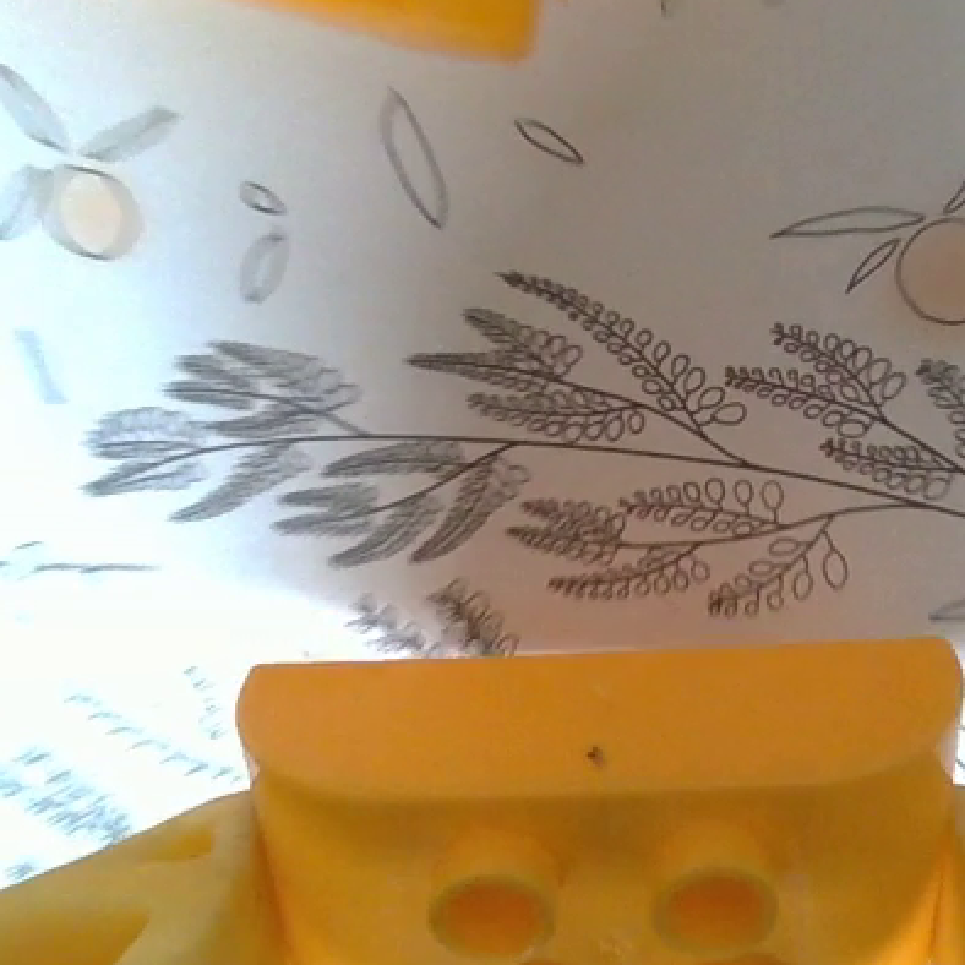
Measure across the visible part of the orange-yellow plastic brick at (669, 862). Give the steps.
Real size: about 5.6 cm
Edges: (276, 878), (944, 852)
Size in the image = sqrt((944 - 276)^2 + (878 - 852)^2) = 669 px
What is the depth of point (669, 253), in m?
0.098
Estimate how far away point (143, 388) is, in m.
0.105
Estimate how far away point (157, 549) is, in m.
0.112
